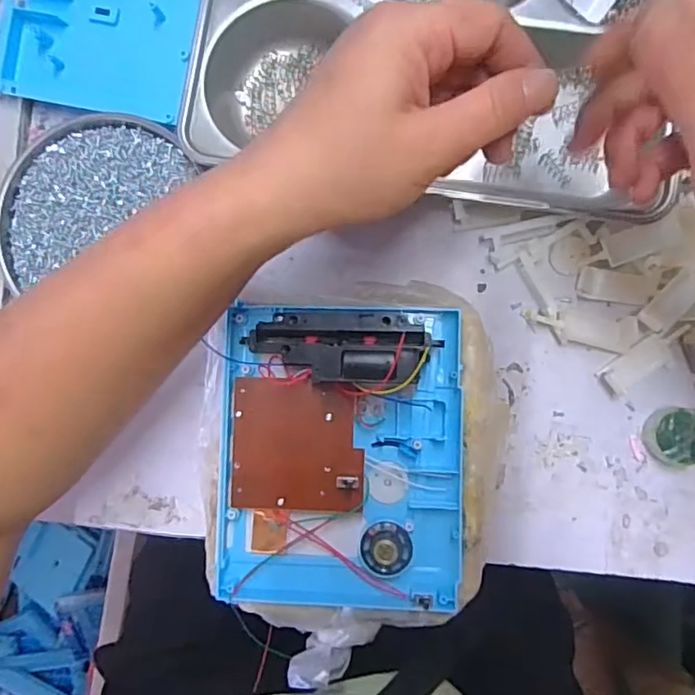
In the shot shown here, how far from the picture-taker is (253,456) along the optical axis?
1.037 feet

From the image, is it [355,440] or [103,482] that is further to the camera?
[103,482]

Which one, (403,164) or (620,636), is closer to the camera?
(403,164)

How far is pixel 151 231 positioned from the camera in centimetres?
21.7

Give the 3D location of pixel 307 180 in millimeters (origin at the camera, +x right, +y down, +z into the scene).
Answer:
(-14, -61, 204)

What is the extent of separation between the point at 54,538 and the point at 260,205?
950mm

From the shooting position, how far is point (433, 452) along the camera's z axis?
0.32m

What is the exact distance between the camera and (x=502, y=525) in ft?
1.13

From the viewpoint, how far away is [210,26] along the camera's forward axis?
0.33 metres

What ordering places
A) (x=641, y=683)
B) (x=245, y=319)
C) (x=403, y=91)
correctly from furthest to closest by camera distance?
(x=641, y=683)
(x=245, y=319)
(x=403, y=91)

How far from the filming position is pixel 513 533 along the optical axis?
0.34 m

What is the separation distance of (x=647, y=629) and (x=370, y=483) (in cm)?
85.2

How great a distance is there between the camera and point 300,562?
32.7 centimetres

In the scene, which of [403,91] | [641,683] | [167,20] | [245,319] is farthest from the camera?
[641,683]

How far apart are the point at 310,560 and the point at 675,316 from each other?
0.835 ft

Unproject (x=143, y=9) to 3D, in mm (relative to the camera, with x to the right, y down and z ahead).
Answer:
(-131, -218, 357)

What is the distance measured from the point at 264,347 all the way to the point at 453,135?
0.499 ft

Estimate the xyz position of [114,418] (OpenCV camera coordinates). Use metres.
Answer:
(-0.107, 0.032, 0.262)

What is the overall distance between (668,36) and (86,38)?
34.7 cm

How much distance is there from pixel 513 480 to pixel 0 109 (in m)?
0.41

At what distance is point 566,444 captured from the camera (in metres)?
0.34

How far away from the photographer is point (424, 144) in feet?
0.68

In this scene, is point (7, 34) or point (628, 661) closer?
point (7, 34)
